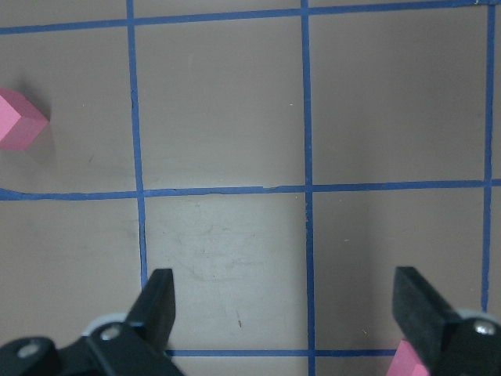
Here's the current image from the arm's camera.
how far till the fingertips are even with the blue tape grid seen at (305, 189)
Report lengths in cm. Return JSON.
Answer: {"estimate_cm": 34.7}
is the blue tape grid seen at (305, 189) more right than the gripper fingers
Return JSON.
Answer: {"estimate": true}
